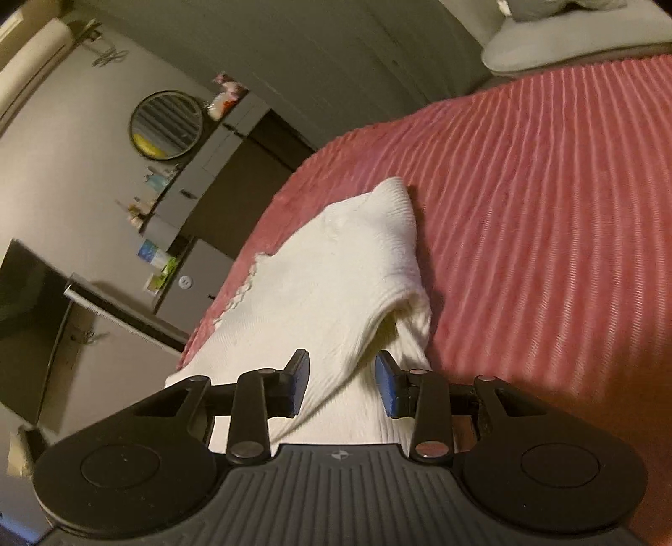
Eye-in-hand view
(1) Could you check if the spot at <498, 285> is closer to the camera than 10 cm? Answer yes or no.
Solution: No
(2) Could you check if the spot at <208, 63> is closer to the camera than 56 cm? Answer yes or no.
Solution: No
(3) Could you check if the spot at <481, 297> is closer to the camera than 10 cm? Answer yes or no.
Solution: No
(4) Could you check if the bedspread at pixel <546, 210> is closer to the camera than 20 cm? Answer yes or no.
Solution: Yes
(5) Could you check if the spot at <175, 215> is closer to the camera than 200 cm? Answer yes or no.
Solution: Yes
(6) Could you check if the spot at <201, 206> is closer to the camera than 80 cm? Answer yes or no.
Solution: No
